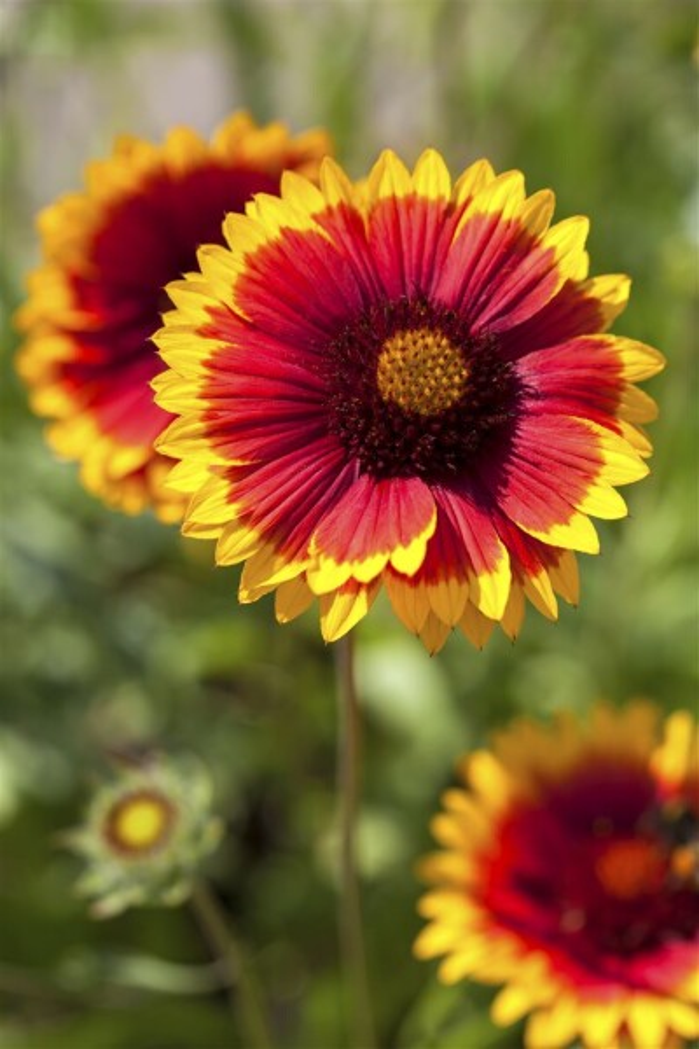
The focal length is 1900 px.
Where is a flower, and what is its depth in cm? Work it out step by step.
Location: (402, 399)
Opposite edges: (168, 291), (636, 479)
Apparent size = sqrt((636 - 168)^2 + (479 - 291)^2) = 504 px
Real size ≈ 7.2 cm
Distance = focal length * real size / apparent size = 1900 * 7.2 / 504 = 27.1 cm
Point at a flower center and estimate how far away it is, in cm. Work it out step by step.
Location: (416, 390)
Opposite edges: (322, 362), (512, 418)
Apparent size = sqrt((512 - 322)^2 + (418 - 362)^2) = 198 px
Real size ≈ 2.9 cm
Distance = focal length * real size / apparent size = 1900 * 2.9 / 198 = 27.8 cm
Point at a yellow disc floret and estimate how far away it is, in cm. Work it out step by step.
Location: (422, 371)
Opposite edges: (381, 350), (462, 394)
Apparent size = sqrt((462 - 381)^2 + (394 - 350)^2) = 92 px
Real size ≈ 1.3 cm
Distance = focal length * real size / apparent size = 1900 * 1.3 / 92 = 26.8 cm
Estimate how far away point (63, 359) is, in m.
0.33
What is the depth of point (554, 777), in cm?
34.9
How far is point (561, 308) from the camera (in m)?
0.28
